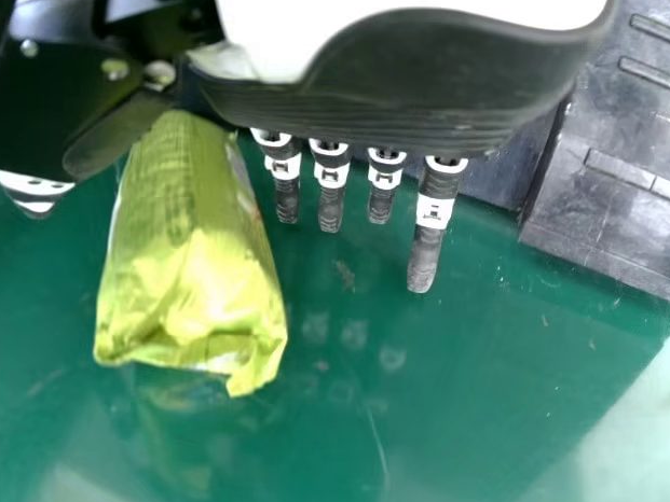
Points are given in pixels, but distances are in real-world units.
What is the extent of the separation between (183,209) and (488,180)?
0.163 metres

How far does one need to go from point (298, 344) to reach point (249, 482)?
0.171 feet

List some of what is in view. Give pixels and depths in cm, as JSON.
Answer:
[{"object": "packet", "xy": [193, 259], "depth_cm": 10.2}]

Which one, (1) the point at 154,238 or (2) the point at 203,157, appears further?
(2) the point at 203,157

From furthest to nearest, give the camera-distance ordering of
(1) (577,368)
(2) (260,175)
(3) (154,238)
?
(2) (260,175), (1) (577,368), (3) (154,238)

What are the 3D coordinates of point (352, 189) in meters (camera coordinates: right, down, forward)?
(0.010, -0.035, 0.227)

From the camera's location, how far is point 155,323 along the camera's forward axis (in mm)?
97

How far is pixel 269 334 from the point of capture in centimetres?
11.1

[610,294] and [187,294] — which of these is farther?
[610,294]

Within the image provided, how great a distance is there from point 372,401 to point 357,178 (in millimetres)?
145

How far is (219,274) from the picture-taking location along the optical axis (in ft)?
0.347

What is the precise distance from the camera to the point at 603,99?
0.134 m

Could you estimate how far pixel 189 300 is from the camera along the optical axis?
10.2 centimetres

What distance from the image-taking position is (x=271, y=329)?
0.111 metres

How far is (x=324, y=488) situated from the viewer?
102 mm

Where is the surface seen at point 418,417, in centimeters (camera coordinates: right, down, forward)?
(2.6, 5.4, 12.2)

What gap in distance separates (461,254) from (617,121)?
0.314 feet

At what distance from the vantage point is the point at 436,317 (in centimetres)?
15.8
